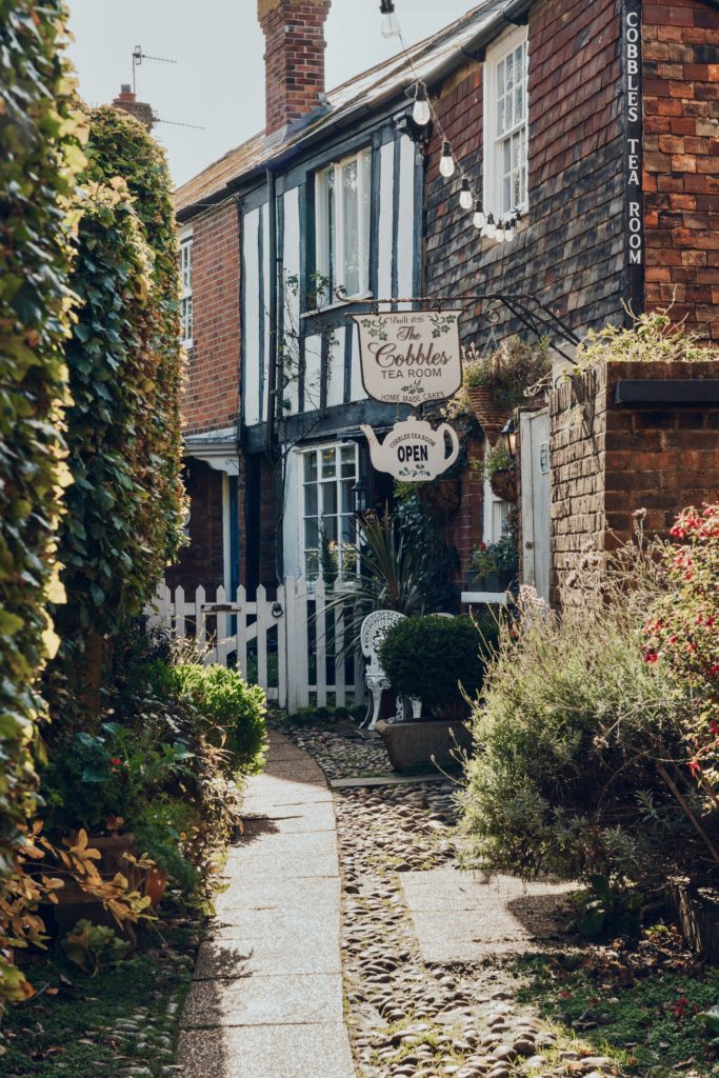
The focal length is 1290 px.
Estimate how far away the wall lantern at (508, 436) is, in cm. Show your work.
Edges: (511, 418), (511, 459)
Real size ≈ 28.6 cm
Size in pixels = 459 - 418 = 41 px
Depth = focal length * real size / size in pixels = 1290 * 28.6 / 41 = 899.9 cm
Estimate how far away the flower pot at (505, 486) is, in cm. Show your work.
Edges: (512, 468), (512, 504)
Real size ≈ 26.4 cm
Size in pixels = 504 - 468 = 36 px
Depth = focal length * real size / size in pixels = 1290 * 26.4 / 36 = 946.0 cm
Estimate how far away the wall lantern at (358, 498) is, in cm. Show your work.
Edges: (356, 480), (361, 513)
Real size ≈ 32.5 cm
Size in pixels = sqrt((361 - 356)^2 + (513 - 480)^2) = 33 px
Depth = focal length * real size / size in pixels = 1290 * 32.5 / 33 = 1270.5 cm
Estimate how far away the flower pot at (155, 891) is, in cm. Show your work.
Edges: (160, 871), (151, 907)
Real size ≈ 14.9 cm
Size in pixels = sqrt((160 - 151)^2 + (907 - 871)^2) = 37 px
Depth = focal length * real size / size in pixels = 1290 * 14.9 / 37 = 519.5 cm
